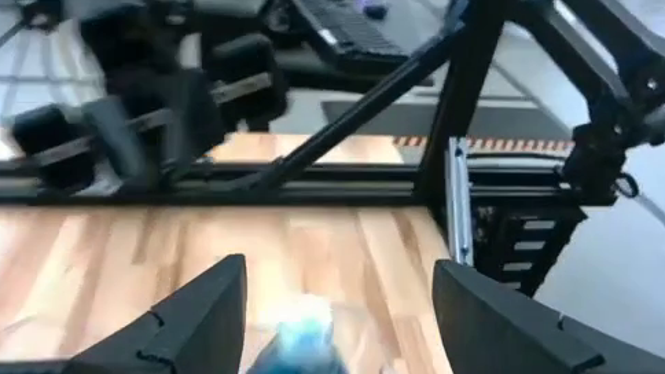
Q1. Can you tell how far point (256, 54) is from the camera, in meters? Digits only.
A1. 0.310

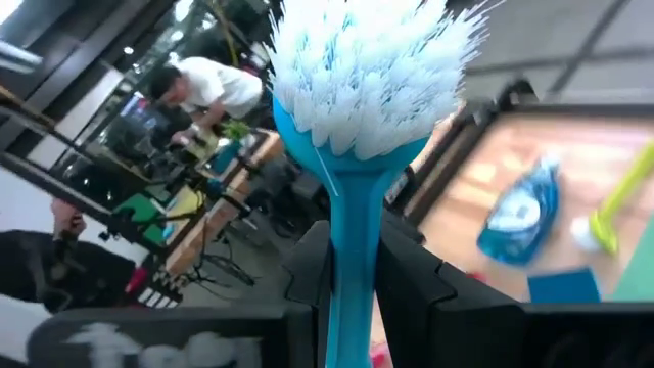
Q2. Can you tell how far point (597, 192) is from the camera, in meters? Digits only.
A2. 0.407

